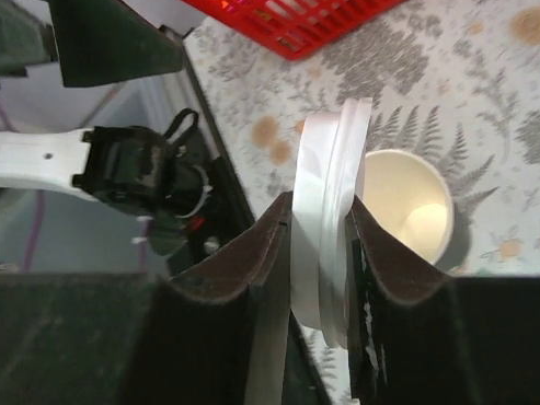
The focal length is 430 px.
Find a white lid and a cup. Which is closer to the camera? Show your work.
White lid: at (333, 141), depth ≈ 13.0 cm
Cup: at (405, 192), depth ≈ 34.4 cm
Comparison: 13.0 < 34.4
Closer: white lid
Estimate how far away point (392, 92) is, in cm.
43.7
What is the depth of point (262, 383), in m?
0.08
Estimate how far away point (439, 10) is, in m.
0.44
